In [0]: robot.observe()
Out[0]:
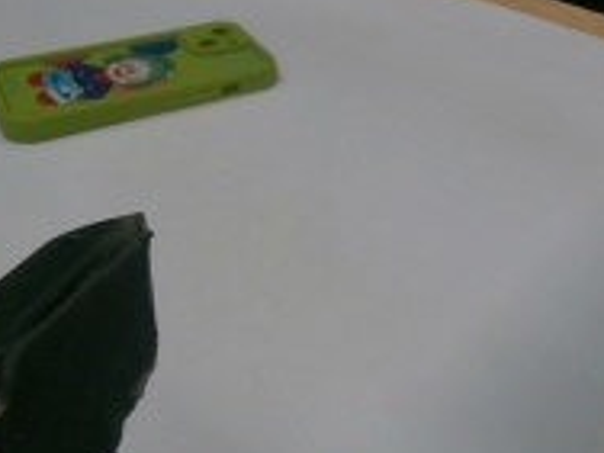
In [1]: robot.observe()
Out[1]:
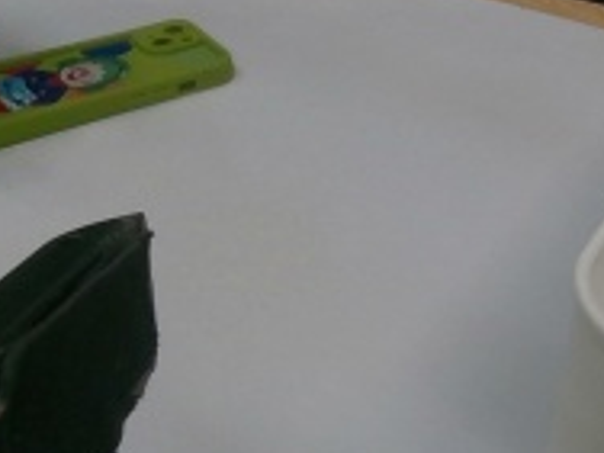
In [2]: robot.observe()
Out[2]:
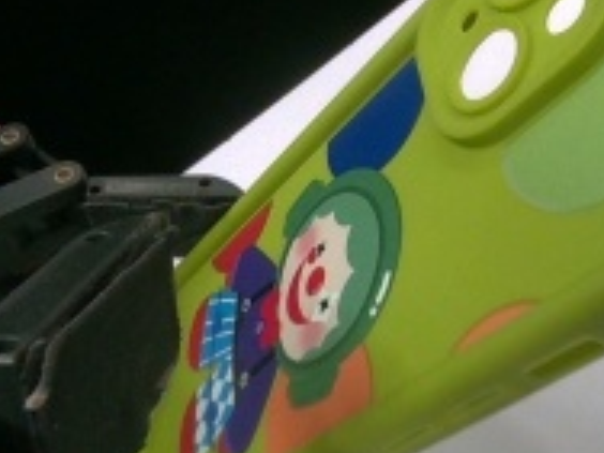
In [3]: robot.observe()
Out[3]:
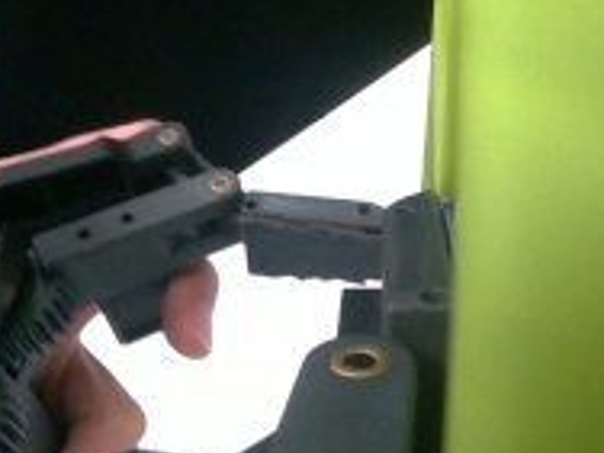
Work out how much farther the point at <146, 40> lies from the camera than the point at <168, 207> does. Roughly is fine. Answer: The point at <146, 40> is farther by 84 cm.
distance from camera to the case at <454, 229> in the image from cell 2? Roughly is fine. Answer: Looks like 10 cm.
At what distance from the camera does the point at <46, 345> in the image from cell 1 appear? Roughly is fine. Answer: Around 7 cm.
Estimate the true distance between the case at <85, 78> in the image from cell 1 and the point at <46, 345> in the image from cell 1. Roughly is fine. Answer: They're about 36 cm apart.
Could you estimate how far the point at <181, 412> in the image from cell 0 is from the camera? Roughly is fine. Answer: 24 cm, roughly.
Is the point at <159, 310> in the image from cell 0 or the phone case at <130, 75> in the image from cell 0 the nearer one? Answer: Looks like the point at <159, 310> in the image from cell 0.
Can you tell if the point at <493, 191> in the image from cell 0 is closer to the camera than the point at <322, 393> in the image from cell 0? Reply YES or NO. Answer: NO.
